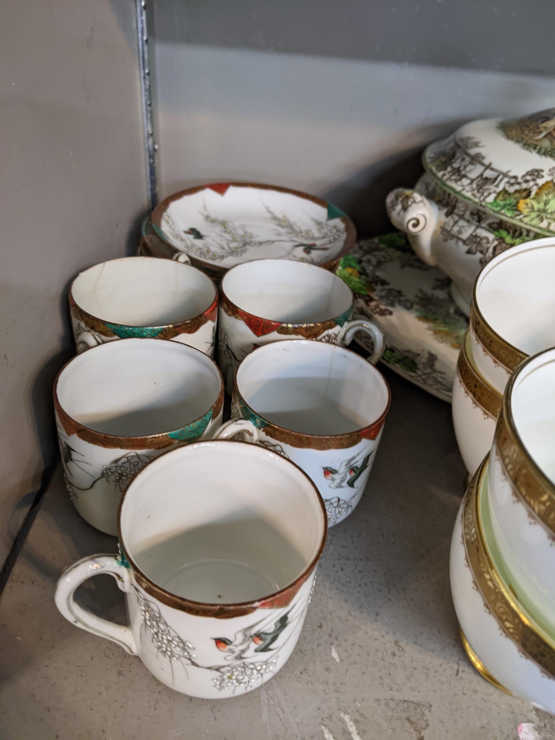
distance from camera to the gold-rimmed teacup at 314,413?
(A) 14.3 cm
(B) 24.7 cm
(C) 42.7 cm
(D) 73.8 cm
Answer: C
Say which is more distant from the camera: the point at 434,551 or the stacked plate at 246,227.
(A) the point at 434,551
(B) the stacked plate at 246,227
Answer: B
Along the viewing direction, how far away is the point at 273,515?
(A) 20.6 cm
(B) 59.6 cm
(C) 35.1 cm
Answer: C
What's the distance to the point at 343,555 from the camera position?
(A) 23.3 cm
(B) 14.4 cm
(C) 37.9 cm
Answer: C
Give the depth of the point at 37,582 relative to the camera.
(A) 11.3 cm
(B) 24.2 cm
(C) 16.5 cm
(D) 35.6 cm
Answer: D
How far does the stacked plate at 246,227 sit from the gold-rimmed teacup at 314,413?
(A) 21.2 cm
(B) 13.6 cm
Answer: B
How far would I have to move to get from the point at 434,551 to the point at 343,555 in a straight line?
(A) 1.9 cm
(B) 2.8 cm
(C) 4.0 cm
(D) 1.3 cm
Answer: C
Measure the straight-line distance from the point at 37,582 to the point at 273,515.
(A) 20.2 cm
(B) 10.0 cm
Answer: B
